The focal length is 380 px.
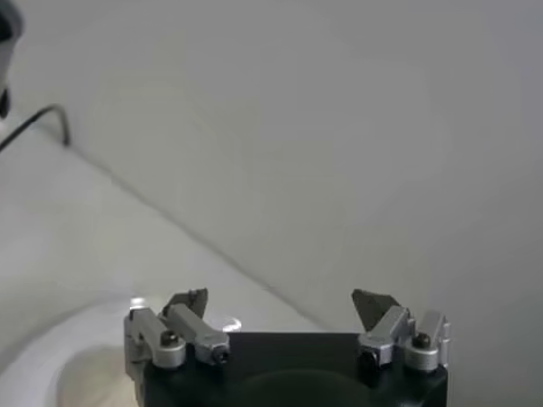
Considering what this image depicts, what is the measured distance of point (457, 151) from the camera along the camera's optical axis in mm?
428

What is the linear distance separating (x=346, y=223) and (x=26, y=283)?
0.364 metres

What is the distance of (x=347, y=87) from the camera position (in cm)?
44.3

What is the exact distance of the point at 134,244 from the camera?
45.7 cm

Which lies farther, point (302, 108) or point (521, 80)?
point (302, 108)

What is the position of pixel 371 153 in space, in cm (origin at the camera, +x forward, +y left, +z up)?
(46.1, -12.1, 6.0)

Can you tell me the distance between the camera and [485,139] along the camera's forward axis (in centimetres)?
41.1

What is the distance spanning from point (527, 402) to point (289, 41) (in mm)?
557

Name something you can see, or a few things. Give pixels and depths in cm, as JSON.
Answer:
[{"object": "baozi", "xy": [99, 385], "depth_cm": 31.3}]

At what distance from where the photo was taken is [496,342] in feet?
1.590

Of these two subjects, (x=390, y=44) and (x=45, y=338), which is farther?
(x=390, y=44)

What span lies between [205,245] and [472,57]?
1.262ft

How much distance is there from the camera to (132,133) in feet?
1.772

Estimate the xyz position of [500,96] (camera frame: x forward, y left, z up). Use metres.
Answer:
(0.385, -0.230, 0.107)

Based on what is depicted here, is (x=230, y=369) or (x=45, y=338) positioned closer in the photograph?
(x=230, y=369)

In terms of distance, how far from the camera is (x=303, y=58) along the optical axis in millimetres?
446

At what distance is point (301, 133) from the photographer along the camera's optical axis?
47.8cm

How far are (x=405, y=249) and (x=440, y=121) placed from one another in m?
0.164
